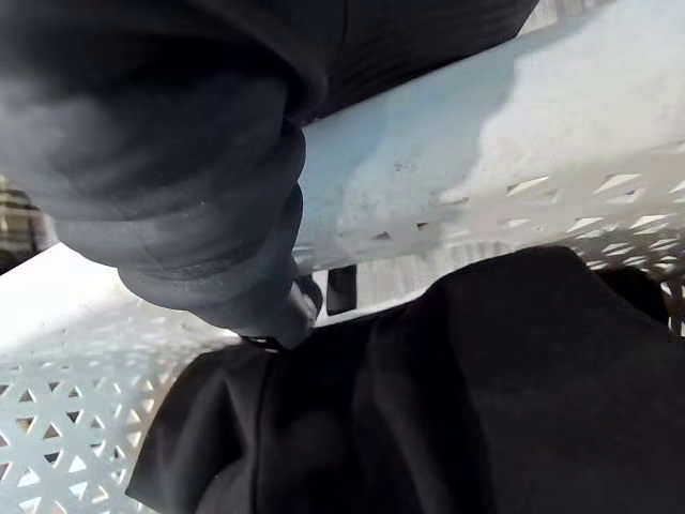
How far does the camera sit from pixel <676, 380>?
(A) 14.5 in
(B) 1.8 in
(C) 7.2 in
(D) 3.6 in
D
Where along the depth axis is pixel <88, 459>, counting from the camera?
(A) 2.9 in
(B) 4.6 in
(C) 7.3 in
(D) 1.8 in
C
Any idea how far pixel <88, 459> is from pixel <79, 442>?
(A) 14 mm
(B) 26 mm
A
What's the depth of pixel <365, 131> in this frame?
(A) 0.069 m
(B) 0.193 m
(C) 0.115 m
A
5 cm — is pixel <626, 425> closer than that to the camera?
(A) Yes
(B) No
B
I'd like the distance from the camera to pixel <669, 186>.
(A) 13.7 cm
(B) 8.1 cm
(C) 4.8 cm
B
